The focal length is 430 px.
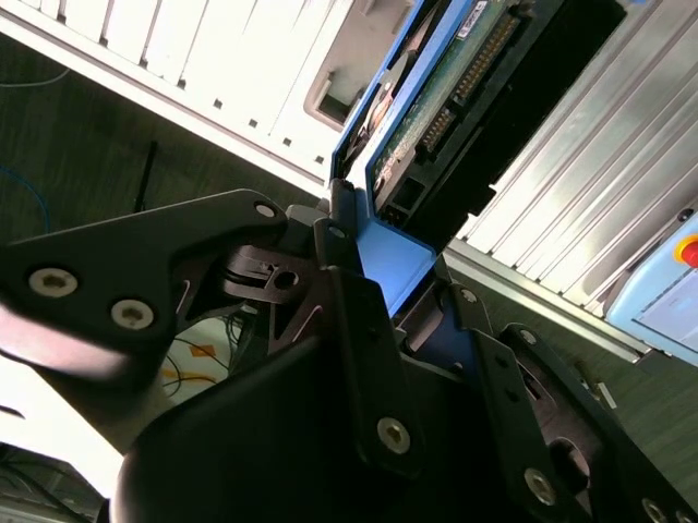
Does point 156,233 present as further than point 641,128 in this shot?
No

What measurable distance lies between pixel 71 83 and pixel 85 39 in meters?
1.007

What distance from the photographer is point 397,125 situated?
157 millimetres

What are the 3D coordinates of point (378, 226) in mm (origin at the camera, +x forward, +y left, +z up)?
(133, -9, 10)

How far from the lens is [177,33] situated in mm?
414

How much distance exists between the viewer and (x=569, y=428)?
10.5 centimetres

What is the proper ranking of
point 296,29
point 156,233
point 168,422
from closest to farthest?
point 168,422 < point 156,233 < point 296,29

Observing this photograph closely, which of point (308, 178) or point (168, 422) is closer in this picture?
point (168, 422)

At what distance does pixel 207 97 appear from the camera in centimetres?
44.5

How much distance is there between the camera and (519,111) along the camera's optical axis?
0.376ft

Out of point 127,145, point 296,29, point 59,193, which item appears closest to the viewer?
point 296,29

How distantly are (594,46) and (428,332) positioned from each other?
0.086 meters

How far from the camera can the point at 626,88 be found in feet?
1.420

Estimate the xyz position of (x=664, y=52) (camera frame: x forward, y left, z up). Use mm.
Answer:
(415, -308, 201)

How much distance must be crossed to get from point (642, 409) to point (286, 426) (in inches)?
91.43

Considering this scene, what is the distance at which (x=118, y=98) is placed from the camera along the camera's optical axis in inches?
48.80

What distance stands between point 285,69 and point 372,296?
39.4cm

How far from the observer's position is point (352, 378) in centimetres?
7.4

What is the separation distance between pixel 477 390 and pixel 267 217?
6.4 centimetres

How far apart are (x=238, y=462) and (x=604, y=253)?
22.81 inches

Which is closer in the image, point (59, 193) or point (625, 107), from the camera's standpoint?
point (625, 107)

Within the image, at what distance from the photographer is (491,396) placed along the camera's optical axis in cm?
8.9

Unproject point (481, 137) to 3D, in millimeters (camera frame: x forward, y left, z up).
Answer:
(119, -37, 34)
